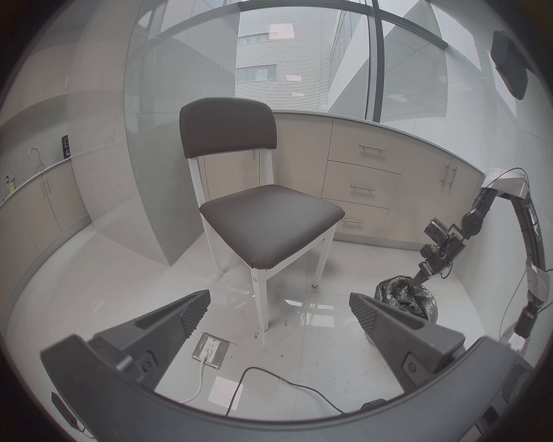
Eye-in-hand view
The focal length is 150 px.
Q1. which is deeper the spot at <323, 179> or the spot at <191, 162>
Options: the spot at <323, 179> | the spot at <191, 162>
A1. the spot at <323, 179>

Q2. hey which is further back, the spot at <309, 87> or the spot at <187, 146>
Options: the spot at <309, 87> | the spot at <187, 146>
A2. the spot at <309, 87>

Q3. Quick sanity check: the spot at <335, 219> more than 0.34m out from the camera?
Options: No | Yes
A3. Yes

Q4. Of the spot at <377, 242> and the spot at <255, 153>, which sits deeper in the scene?
Options: the spot at <377, 242> | the spot at <255, 153>
A4. the spot at <377, 242>

Q5. How far off is the spot at <255, 153> from the spot at <191, 162>?
Options: 0.44m | 0.86m
A5. 0.44m

Q6. Tell me the distance between the spot at <335, 219> and the spot at <187, 146>.
Options: 0.88m | 0.51m
A6. 0.51m

